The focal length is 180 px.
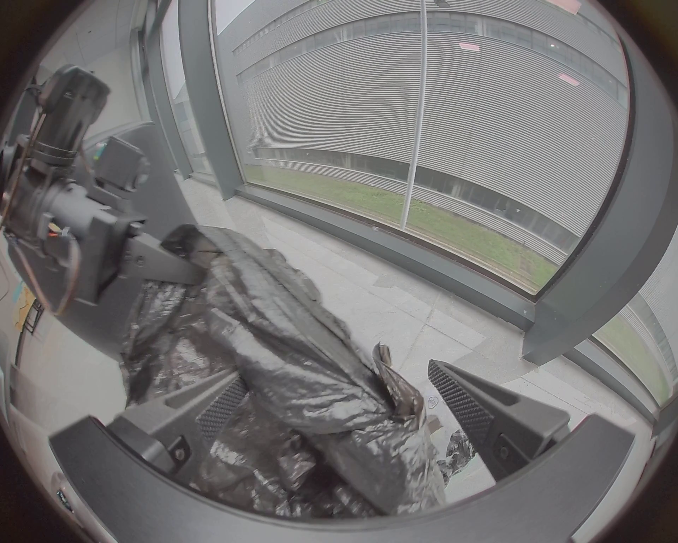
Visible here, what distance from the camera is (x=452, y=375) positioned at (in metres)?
0.069

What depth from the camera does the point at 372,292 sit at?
1.476 feet

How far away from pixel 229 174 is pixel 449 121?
105.2cm

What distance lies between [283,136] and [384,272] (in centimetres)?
61.0

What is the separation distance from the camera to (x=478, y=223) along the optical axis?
36.2cm

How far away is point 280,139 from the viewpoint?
0.591 m

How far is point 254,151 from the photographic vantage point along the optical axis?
0.726m

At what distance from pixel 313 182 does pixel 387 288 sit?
0.468m

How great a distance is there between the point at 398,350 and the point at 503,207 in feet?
1.269

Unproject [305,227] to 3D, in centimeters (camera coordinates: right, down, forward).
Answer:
(-12.2, -16.2, 65.1)

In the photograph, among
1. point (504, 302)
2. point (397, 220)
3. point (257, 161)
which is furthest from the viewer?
point (257, 161)

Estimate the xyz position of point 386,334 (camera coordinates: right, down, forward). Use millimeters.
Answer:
(103, 134, 377)

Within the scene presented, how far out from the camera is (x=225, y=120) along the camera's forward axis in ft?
2.235

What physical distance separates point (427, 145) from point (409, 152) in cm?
4.7

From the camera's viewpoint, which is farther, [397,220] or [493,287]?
[397,220]

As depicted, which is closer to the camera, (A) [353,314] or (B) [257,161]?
(A) [353,314]

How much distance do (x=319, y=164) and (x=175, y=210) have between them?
0.469 m

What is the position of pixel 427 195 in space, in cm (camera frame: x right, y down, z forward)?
(22.2, -19.2, 40.9)

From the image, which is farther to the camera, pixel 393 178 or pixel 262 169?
pixel 262 169

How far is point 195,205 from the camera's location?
958 millimetres

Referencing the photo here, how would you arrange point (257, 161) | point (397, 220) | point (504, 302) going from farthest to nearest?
point (257, 161), point (397, 220), point (504, 302)

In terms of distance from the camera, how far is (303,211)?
64.7 centimetres

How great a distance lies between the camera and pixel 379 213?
541 mm
